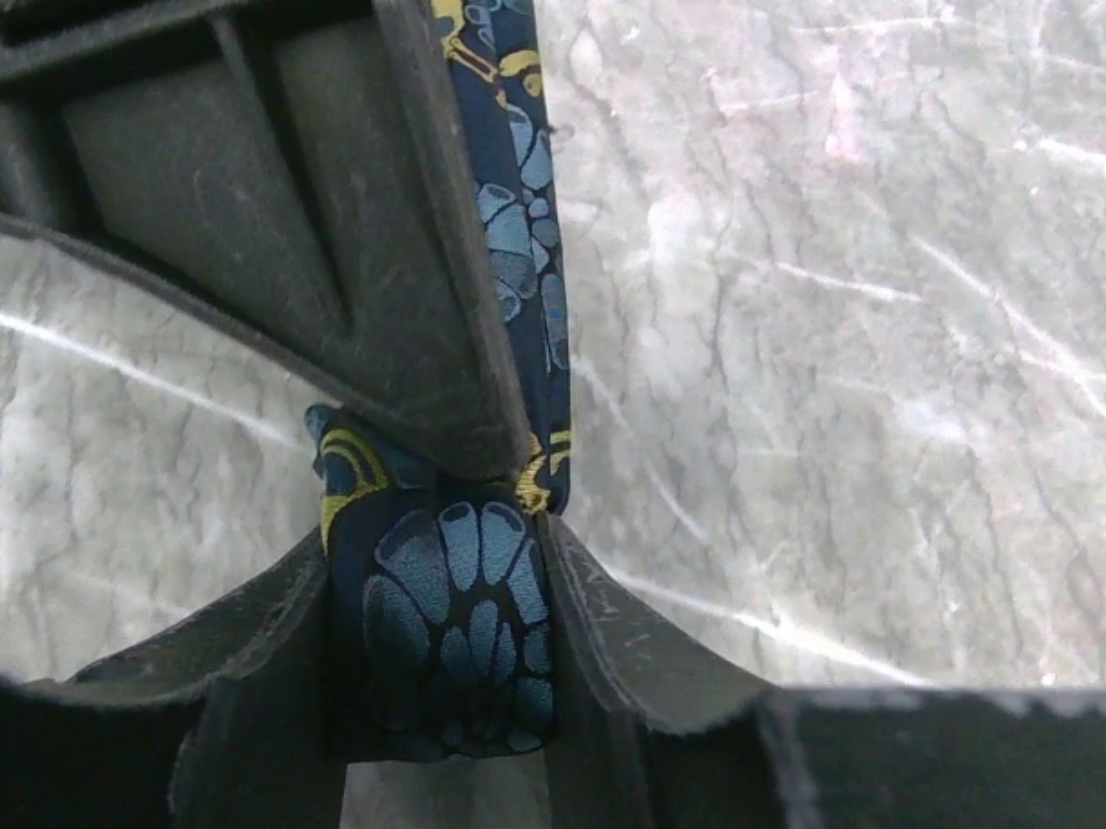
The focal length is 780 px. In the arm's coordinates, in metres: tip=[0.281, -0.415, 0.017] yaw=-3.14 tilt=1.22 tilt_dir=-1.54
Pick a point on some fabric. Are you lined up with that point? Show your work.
Fabric: pixel (438, 601)
Spot straight below the gripper: (454, 531)
Offset right in the picture ≈ 0.001 m
Offset up in the picture ≈ -0.017 m
Picture right, in the arm's axes = (cos(yaw), sin(yaw)) = (cos(-3.14), sin(-3.14)) = (-1.000, -0.002)
Picture up, in the arm's axes = (-sin(yaw), cos(yaw)) = (0.002, -1.000)
Move = offset right × picture right + offset up × picture up = 0.001 × (-1.000, -0.002) + (-0.017) × (0.002, -1.000) = (-0.001, 0.017) m
Target = tip + move = (0.281, -0.415) + (-0.001, 0.017) = (0.280, -0.398) m
Length of the move = √((-0.001)² + 0.017²) = 0.017 m
Lined up (within 0.02 m)? 0.017 < 0.02, so yes
